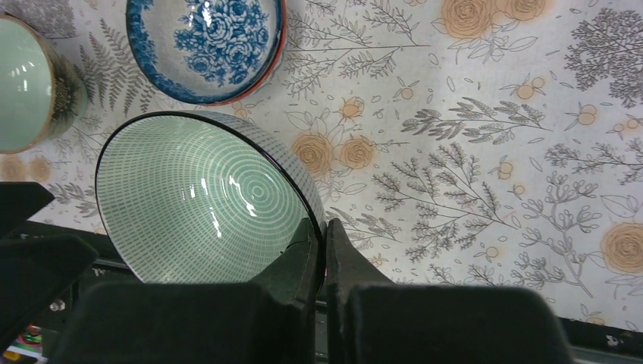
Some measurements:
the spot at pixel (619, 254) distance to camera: 24.8 cm
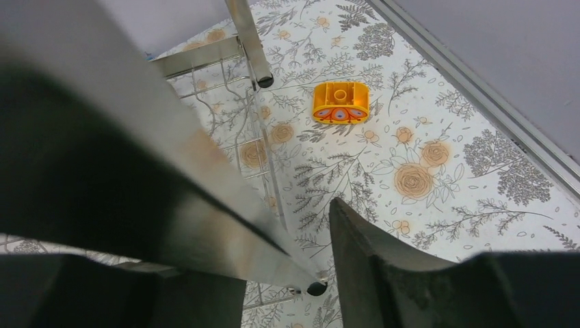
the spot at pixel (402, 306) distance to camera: 5.3 cm
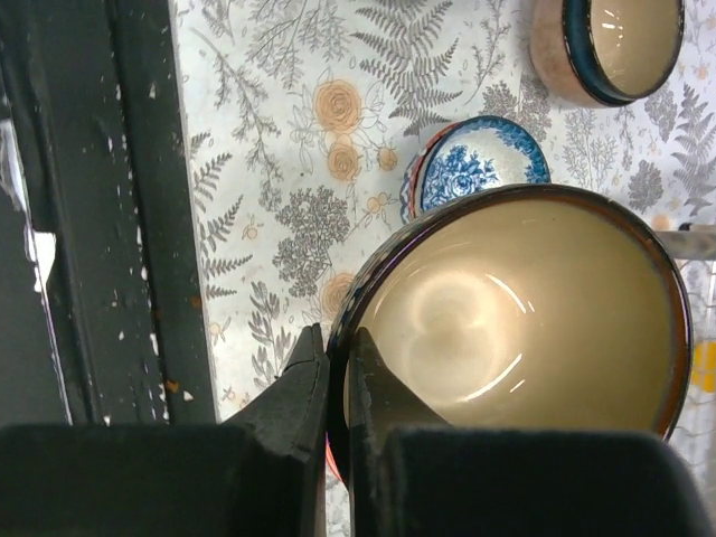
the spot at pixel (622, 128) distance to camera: 52.2 cm
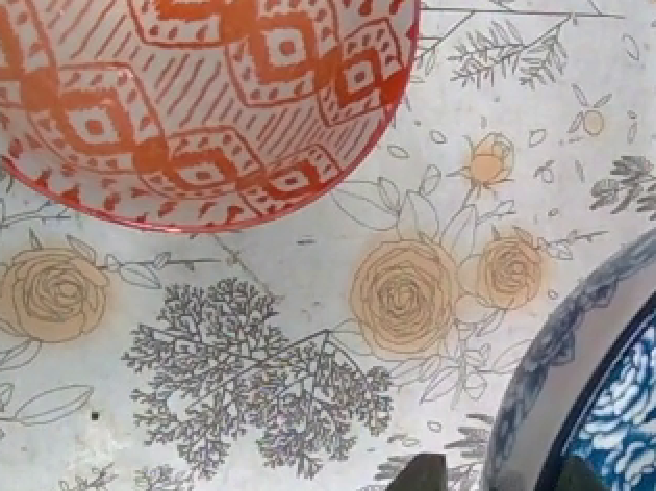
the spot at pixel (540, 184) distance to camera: 31.8 cm
